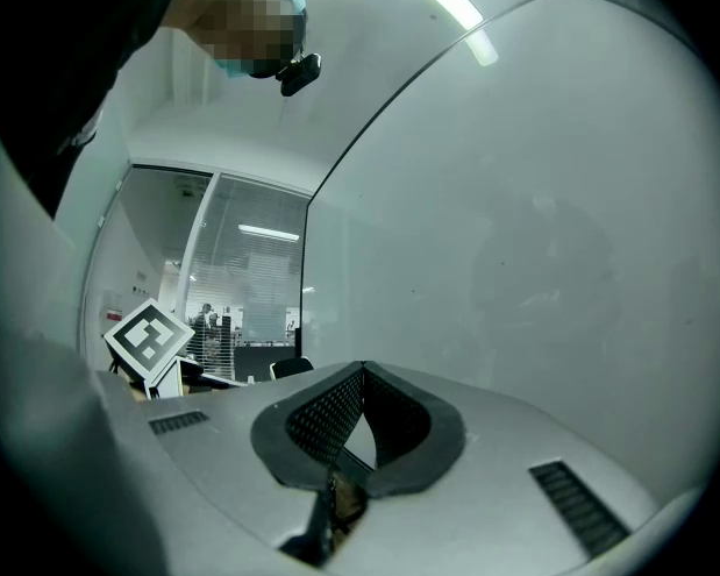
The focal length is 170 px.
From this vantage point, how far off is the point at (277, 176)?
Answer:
Roughly 53.5 in from the viewpoint.
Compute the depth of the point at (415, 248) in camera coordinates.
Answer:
Depth: 9.1 in.
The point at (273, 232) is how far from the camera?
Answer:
About 51.2 in.
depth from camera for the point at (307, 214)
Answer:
Its depth is about 28.0 in.
